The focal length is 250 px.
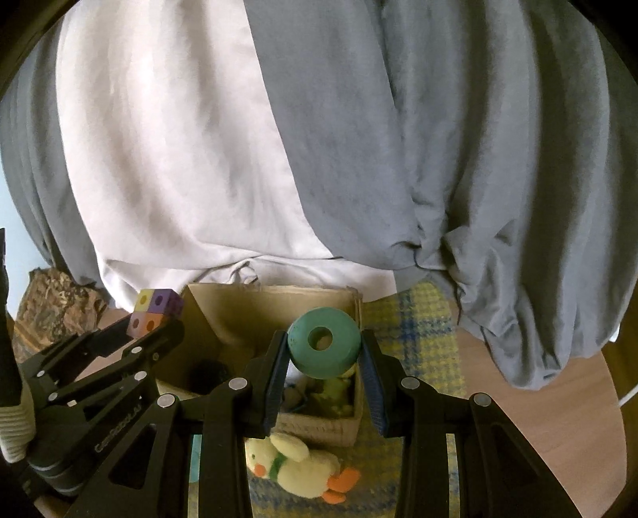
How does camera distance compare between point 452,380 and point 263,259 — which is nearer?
point 452,380

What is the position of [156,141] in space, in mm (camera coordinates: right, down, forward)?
(-249, -200, 268)

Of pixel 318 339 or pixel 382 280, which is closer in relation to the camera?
pixel 318 339

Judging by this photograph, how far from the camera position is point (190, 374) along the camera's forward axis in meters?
0.29

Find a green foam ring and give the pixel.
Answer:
[323,344]

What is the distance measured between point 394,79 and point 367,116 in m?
0.06

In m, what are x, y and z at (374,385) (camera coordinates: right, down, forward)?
(0.019, 0.040, 0.081)

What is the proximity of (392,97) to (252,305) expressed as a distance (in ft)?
1.02

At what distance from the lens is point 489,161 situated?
201 millimetres

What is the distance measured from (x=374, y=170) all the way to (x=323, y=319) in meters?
0.22

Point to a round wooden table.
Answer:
(558, 418)

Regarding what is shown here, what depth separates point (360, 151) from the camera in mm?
261

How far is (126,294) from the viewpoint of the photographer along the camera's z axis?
362 millimetres

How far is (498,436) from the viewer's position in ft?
0.15

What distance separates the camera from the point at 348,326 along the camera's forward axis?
11.1cm

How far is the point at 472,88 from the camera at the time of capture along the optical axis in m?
0.22

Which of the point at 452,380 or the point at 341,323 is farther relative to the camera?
the point at 452,380

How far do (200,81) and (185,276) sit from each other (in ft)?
1.11

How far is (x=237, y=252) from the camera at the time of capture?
44.0cm
